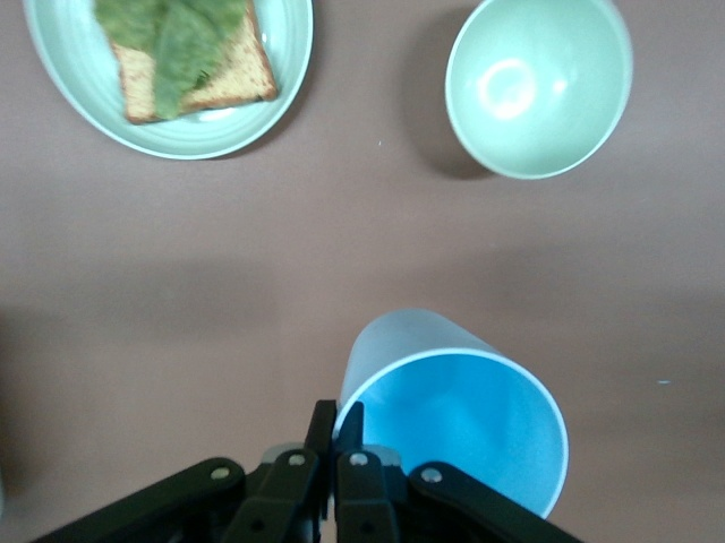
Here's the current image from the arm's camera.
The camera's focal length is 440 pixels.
[request] please estimate depth for pixel (627,470)
A. 0.73 m
B. 0.48 m
C. 0.31 m
D. 0.20 m
[reply] B
[request] What is the depth value of pixel (355,396)?
A. 0.23 m
B. 0.13 m
[reply] B
[request] How far is pixel (164,120) to pixel (627,470)?
A. 0.27 m
B. 2.65 m
C. 1.23 m
D. 0.57 m
[reply] D
[request] Pixel (595,17) vs pixel (187,515): is the first one farther from the camera?
A. No
B. Yes
[reply] B
[request] Estimate depth: pixel (164,120).
A. 0.48 m
B. 0.34 m
[reply] B
[request] Tell me which of pixel (588,446) and pixel (468,479) sits nearer to the lens.
A. pixel (588,446)
B. pixel (468,479)
[reply] B
